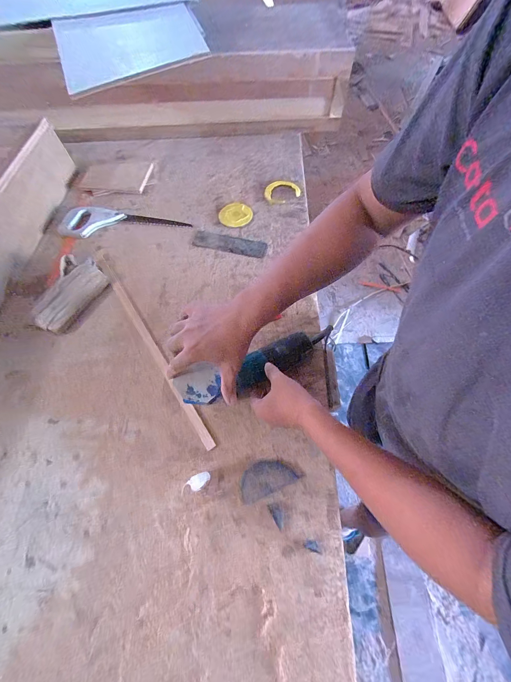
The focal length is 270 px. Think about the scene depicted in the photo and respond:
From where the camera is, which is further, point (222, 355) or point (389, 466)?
point (222, 355)

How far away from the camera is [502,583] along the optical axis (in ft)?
0.676

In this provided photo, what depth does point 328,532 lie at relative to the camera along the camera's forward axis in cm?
44.6

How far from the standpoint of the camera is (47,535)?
451 millimetres

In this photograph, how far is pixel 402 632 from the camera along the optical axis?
98.3 centimetres

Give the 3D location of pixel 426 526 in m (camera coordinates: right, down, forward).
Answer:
(0.167, 0.181, 0.266)

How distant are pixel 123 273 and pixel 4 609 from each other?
25.58 inches

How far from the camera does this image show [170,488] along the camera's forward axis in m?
0.479

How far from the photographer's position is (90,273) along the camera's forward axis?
65.9 cm

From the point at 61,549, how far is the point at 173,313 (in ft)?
1.532

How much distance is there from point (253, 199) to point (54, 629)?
972mm

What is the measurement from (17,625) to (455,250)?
737mm

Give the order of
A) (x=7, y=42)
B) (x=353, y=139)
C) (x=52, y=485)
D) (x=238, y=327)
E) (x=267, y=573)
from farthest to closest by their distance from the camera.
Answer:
(x=353, y=139), (x=7, y=42), (x=52, y=485), (x=267, y=573), (x=238, y=327)

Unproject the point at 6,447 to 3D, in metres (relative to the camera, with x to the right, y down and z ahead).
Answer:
(-0.480, 0.205, 0.524)

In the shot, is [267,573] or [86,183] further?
[86,183]

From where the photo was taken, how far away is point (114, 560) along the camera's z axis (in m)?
0.438

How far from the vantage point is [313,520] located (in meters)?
0.453

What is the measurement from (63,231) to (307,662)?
1.047 meters

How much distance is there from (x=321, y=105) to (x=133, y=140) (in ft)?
2.106

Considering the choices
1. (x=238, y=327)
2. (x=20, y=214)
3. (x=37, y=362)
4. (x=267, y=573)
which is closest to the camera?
(x=238, y=327)

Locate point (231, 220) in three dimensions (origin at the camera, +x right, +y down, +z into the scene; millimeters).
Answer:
(-66, -336, 756)

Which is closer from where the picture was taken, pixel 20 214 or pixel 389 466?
pixel 389 466

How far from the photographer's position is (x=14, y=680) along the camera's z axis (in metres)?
0.379
